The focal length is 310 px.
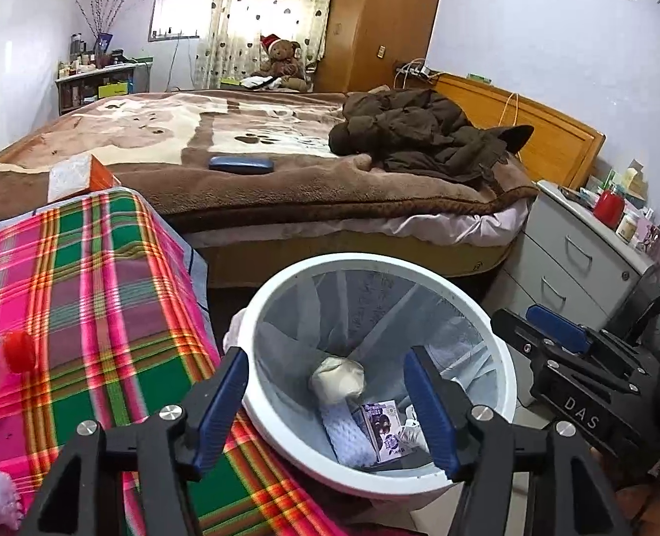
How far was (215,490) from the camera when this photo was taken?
0.417ft

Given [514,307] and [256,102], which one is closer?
[514,307]

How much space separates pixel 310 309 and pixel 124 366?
19.5cm

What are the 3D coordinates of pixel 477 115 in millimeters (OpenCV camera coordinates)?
(742, -766, 1271)

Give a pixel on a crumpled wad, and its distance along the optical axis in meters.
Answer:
(337, 376), 0.320 meters

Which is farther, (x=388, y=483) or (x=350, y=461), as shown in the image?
(x=350, y=461)

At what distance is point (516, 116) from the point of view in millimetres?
1052

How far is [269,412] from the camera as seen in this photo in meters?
0.17

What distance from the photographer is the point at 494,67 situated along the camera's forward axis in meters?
1.17

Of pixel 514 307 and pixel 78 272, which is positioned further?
pixel 514 307

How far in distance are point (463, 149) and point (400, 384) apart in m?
0.72

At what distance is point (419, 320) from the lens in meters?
0.34

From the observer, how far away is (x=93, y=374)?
0.16 metres

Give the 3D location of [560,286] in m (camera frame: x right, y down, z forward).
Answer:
(0.615, 0.045, 0.651)

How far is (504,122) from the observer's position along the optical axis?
3.676 ft

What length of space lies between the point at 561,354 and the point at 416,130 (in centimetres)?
79.2

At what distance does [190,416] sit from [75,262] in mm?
278

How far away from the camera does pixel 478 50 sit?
1244 mm
